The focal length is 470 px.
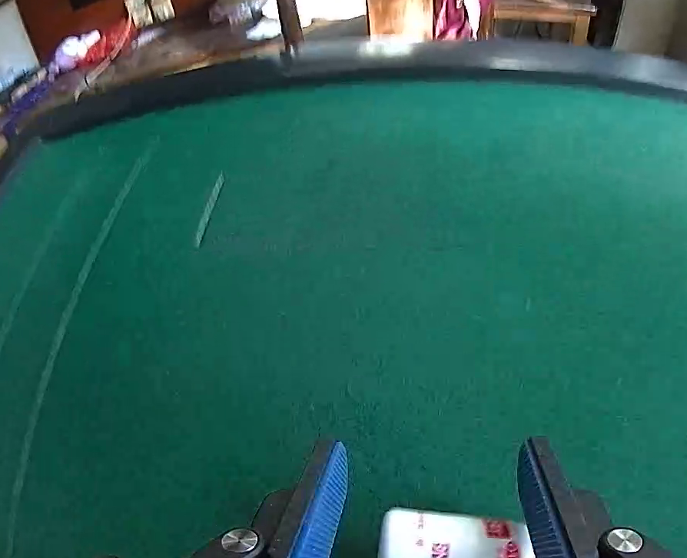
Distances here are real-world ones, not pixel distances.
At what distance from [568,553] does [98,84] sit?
5.764 feet

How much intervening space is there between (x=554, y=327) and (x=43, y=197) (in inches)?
11.12

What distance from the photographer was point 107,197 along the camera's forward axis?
0.227 m

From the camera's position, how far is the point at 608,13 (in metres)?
1.155

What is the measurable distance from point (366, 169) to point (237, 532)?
15.9 centimetres

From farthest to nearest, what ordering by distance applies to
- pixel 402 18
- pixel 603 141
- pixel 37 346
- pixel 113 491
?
pixel 402 18
pixel 603 141
pixel 37 346
pixel 113 491

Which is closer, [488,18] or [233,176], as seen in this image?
[233,176]

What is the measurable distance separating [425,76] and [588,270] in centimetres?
15.7

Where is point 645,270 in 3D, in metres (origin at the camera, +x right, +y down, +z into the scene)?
(0.111, -0.006, 0.149)

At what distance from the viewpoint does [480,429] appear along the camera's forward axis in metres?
0.124

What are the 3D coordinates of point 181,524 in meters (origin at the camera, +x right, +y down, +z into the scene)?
(-0.051, 0.069, 0.120)

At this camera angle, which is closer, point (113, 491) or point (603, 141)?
point (113, 491)

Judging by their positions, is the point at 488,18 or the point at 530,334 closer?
the point at 530,334

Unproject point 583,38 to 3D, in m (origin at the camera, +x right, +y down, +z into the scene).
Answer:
(0.644, -0.719, 1.100)

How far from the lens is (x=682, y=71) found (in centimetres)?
24.2

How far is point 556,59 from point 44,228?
0.313 metres

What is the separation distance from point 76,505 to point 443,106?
23.7cm

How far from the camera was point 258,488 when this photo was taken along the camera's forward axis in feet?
0.407

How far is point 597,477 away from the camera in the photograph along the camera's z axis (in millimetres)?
108

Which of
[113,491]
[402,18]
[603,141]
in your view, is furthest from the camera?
[402,18]

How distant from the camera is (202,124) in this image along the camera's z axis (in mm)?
253

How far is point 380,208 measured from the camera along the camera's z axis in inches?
7.32

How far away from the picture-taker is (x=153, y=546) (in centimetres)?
11.6
